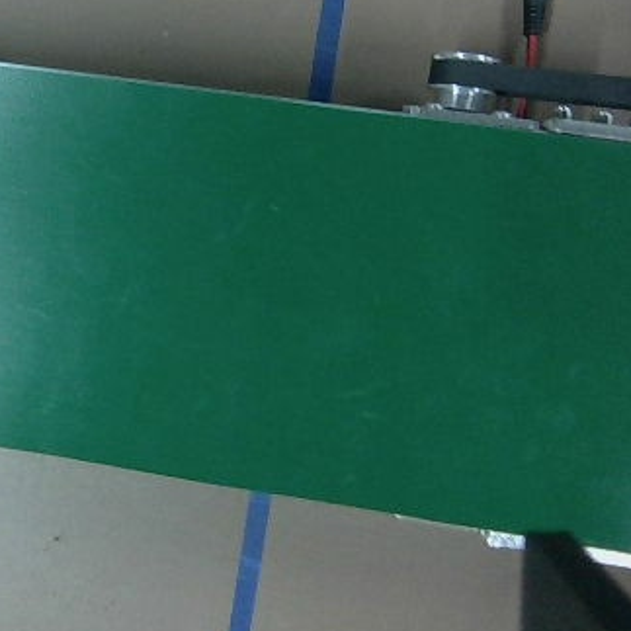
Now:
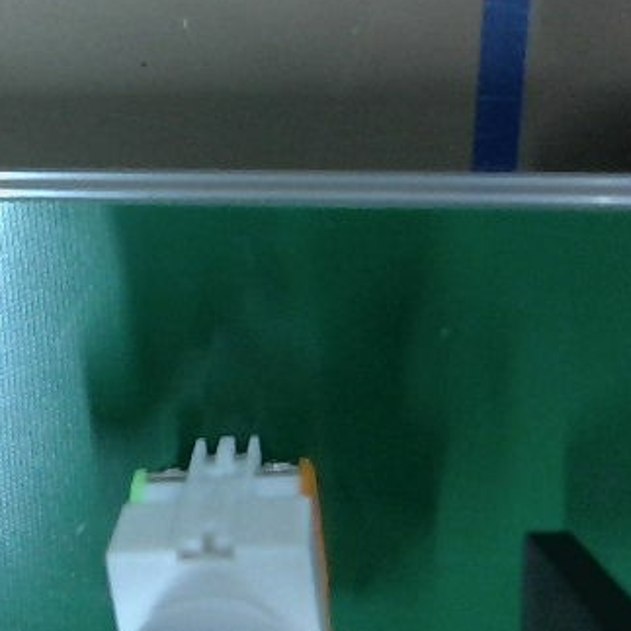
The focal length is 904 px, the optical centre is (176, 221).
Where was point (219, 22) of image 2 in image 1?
[185, 36]
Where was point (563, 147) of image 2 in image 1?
hidden
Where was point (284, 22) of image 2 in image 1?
[217, 41]
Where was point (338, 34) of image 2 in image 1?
[244, 51]
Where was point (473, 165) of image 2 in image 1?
hidden
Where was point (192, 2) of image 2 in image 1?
[172, 25]
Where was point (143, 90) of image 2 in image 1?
[140, 66]
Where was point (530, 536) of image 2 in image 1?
on the gripper
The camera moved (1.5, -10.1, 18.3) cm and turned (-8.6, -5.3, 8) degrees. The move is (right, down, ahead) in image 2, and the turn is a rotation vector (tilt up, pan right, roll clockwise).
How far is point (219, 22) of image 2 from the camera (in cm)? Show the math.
Same point in image 1: (185, 36)
Lens distortion: small
With the camera's turn undone = (185, 36) rotated by (8.6, 5.3, -8) degrees = (234, -117)
Shift in y = -117 - 22 = -139 px
Pixels from centre = -117 - 221 = -338 px
Depth = (focal length * move down - pixels from centre * move ahead) / shift = (904 * (-10.1) - (-338) * 18.3) / (-139) = (-9130.4 - (-6185.4)) / (-139) = -2945 / (-139) = 21.2 cm
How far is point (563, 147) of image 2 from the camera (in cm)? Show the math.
Same point in image 1: hidden, so can't triangulate
Depth: about 20.7 cm
